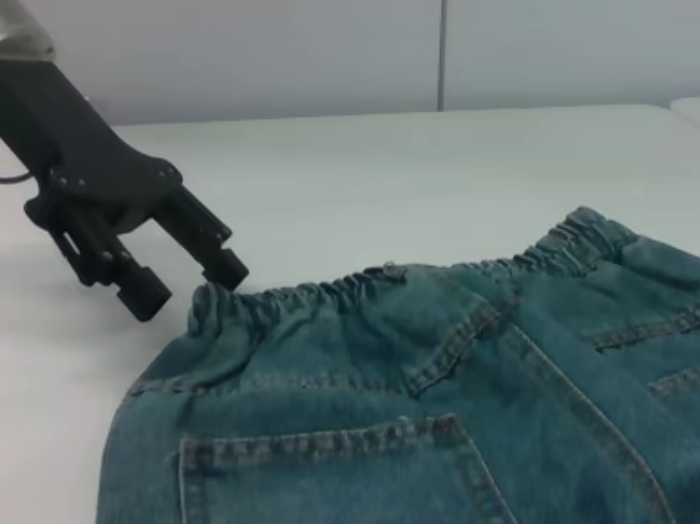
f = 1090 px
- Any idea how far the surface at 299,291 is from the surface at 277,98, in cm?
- My estimate is 36.5cm.
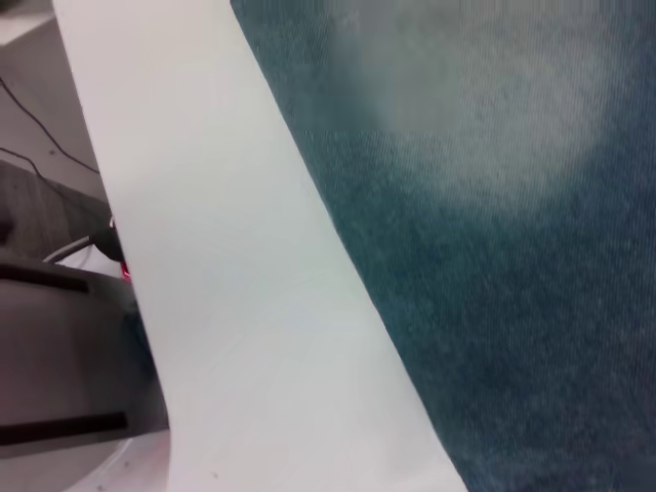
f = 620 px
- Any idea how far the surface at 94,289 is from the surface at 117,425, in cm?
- My estimate is 13.5cm.
